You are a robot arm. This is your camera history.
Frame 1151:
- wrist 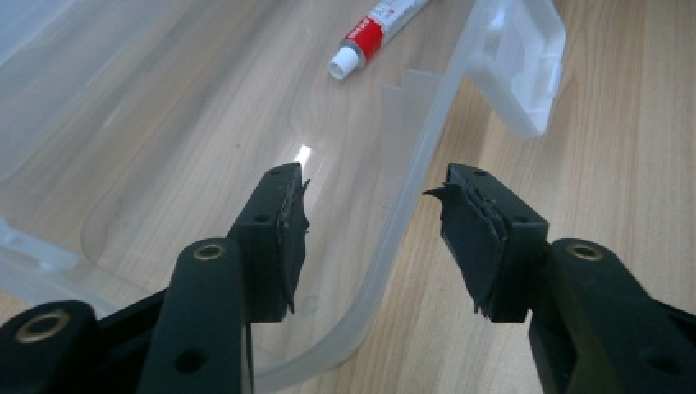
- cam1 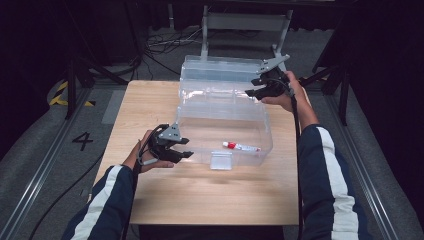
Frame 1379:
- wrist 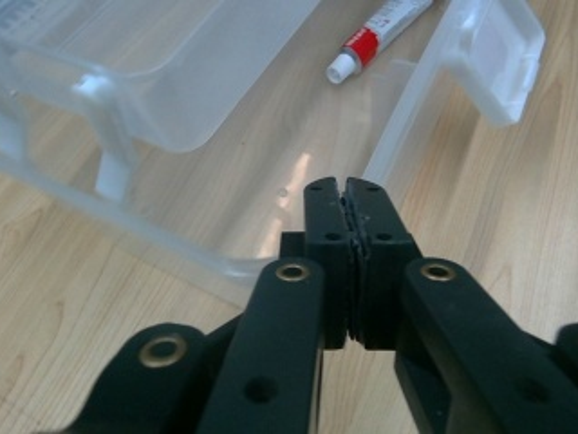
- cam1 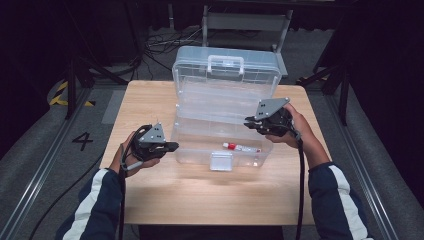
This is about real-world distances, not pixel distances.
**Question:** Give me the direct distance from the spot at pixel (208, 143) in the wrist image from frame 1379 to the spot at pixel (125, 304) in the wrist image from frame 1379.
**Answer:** Roughly 0.119 m.

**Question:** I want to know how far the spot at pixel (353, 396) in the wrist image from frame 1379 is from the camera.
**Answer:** Roughly 0.184 m from the viewpoint.

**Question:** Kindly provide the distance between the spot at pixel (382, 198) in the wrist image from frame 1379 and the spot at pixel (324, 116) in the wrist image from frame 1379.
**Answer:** Approximately 0.180 m.

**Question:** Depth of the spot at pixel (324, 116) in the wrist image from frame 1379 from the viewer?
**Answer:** That's 0.272 m.

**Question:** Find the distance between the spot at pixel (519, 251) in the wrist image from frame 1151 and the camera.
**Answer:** Depth: 0.077 m.

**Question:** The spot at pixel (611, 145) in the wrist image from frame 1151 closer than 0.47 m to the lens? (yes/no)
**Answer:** yes

